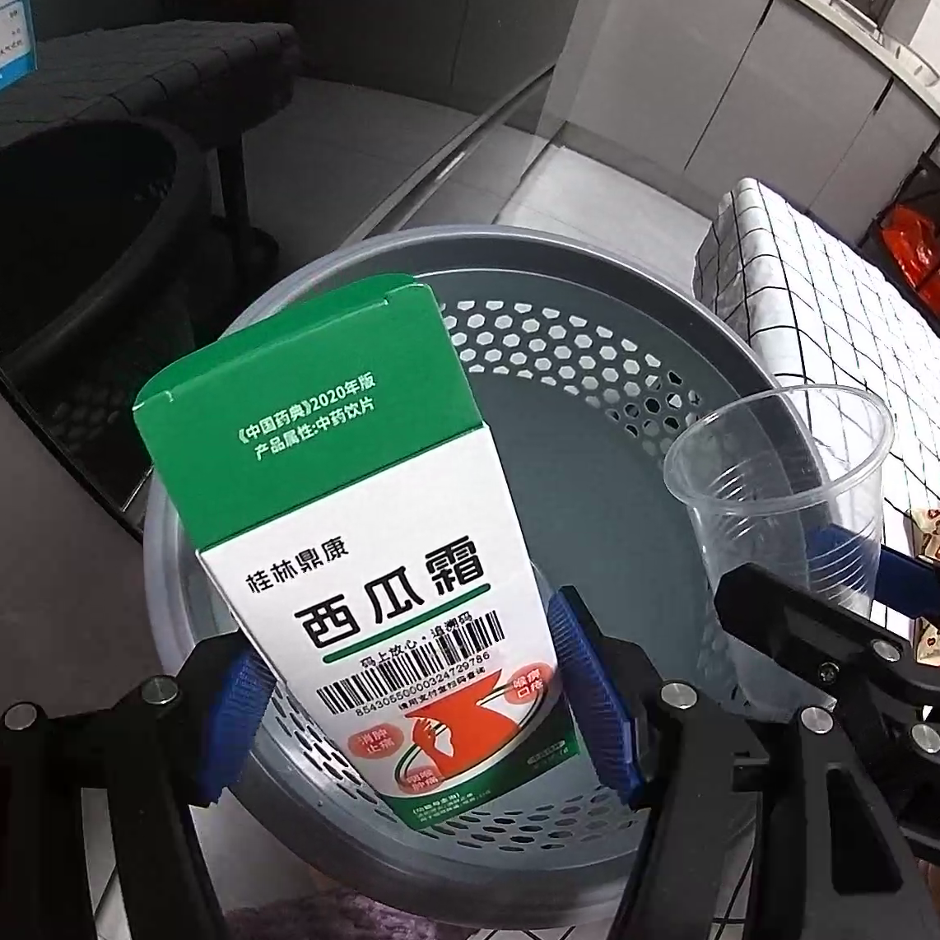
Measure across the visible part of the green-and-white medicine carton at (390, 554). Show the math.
True span ~ 4.9 cm
Opposite edges: (236, 620), (512, 503)
Apparent span = sqrt((512 - 236)**2 + (620 - 503)**2) = 300 px
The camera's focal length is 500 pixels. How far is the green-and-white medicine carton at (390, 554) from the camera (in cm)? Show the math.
Distance = focal length * true span / apparent span = 500 * 4.9 / 300 = 8.2 cm
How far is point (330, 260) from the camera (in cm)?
18.3
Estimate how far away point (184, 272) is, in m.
0.168
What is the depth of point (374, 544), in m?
0.078
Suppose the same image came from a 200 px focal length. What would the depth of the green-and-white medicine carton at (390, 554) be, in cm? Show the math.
Distance = focal length * true span / apparent span = 200 * 4.9 / 300 = 3.3 cm
